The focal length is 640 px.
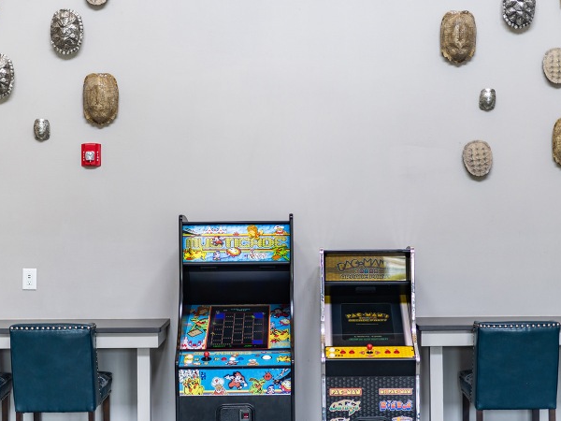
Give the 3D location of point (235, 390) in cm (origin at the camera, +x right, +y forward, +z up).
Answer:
(-23, 332, -93)

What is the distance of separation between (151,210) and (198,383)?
3.90 ft

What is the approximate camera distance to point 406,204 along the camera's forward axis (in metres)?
3.96

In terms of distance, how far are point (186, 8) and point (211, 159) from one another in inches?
37.5

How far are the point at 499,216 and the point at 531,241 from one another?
0.25 metres

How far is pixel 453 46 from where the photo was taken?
390cm

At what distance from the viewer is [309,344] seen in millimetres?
4001

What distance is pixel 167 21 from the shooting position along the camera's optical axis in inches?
158

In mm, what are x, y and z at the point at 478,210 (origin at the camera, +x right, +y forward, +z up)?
(1228, 3941, 3)

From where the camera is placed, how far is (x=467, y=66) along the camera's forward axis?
394 cm

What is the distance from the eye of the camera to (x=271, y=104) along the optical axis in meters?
3.99

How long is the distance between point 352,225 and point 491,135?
1.03 m

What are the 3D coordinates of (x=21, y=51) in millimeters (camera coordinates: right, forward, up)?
(-1613, 4032, 989)

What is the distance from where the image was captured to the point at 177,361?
10.9 ft

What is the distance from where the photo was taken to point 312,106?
3.98 m

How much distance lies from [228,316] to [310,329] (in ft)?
2.19

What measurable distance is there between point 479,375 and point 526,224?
1.09 metres

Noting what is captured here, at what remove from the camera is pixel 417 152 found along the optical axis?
3956 mm

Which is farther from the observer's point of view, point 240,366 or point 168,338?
point 168,338

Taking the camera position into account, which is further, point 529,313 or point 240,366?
point 529,313
